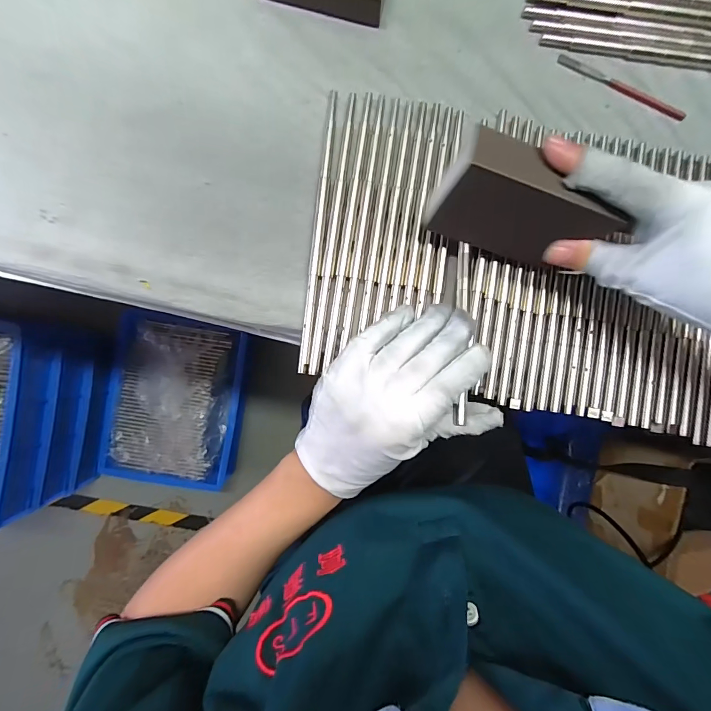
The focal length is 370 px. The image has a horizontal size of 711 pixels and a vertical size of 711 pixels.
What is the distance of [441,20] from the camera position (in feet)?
0.940

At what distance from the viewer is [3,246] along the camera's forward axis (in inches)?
10.47

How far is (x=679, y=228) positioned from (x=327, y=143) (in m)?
0.229

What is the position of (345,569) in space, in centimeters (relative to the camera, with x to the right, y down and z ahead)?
(-0.6, 12.1, 20.8)

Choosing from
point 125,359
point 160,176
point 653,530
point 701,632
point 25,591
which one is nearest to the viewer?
point 701,632

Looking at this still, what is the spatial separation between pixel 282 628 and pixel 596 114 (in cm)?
41.8

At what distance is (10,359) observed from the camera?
0.693 m

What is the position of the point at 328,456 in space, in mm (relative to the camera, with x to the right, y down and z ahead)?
(-18, 66, 244)

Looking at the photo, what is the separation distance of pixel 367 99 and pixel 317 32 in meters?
0.069

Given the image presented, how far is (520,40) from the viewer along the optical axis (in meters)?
0.292

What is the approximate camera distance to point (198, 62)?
0.282 meters

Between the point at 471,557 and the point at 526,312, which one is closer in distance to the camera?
the point at 471,557

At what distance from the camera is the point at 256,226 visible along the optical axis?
277mm

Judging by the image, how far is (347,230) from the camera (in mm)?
275

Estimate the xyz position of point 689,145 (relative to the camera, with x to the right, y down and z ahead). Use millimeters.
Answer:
(264, -166, 291)

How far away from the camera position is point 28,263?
0.268 m

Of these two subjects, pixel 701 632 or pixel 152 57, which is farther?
pixel 152 57

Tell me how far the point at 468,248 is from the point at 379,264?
0.212ft

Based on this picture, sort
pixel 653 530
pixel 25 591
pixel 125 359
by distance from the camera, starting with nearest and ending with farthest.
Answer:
pixel 653 530 < pixel 125 359 < pixel 25 591

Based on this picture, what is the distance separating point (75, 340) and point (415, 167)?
34.54 inches

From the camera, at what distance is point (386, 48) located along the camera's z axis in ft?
0.942

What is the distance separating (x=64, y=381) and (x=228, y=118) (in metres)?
0.811

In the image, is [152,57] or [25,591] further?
[25,591]
